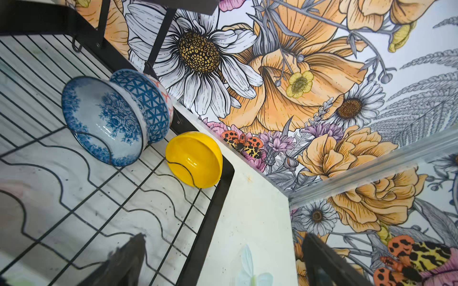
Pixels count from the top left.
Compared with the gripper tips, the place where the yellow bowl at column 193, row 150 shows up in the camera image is higher.
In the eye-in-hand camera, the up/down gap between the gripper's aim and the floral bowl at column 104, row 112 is 2.5 centimeters up.
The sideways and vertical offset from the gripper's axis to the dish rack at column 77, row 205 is 19.0 centimeters to the left and 6.4 centimeters down.
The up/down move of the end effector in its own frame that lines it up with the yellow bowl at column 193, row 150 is 5.2 centimeters down.
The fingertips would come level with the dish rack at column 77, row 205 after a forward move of 9.7 centimeters.
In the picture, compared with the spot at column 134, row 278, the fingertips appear higher.
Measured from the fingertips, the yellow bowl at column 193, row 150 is 23.3 centimeters away.
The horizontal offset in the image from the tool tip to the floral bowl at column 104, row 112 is 18.7 centimeters to the left.
